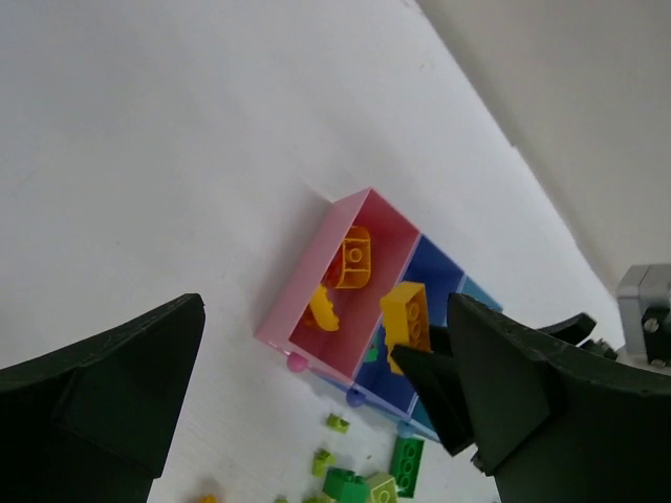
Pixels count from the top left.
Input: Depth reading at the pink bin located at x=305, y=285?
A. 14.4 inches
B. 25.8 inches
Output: A
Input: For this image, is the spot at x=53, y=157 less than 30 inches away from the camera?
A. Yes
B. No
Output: A
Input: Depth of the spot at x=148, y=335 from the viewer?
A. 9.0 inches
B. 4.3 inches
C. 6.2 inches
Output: B
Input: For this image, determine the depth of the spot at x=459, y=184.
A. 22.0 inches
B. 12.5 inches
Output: A
